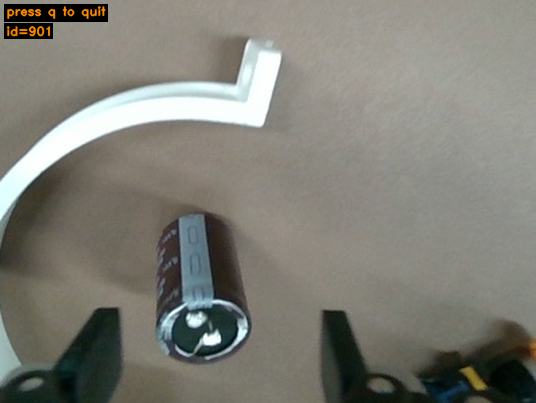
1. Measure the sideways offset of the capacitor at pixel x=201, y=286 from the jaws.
left by 5 mm
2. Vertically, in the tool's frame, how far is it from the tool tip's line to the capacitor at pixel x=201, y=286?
up by 25 mm
